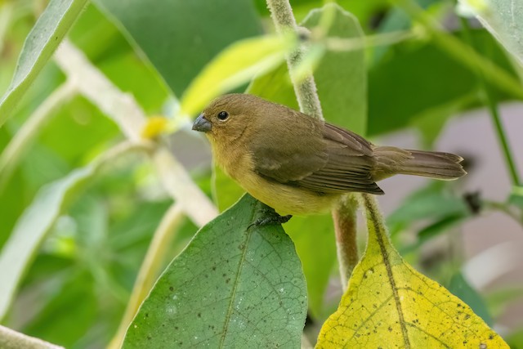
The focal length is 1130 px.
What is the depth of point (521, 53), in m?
0.32
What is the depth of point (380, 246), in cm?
37.7
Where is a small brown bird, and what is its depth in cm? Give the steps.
Location: (306, 155)
Edge pixels: (193, 128), (462, 175)
Span in pixels = √((462 − 193)² + (175 − 128)²) = 273 px
Physical span ≈ 10.5 cm
Distance from the camera = focal length × physical span ÷ span in pixels = 1130 × 10.5 ÷ 273 = 43.5 cm
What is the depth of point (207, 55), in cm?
46.5
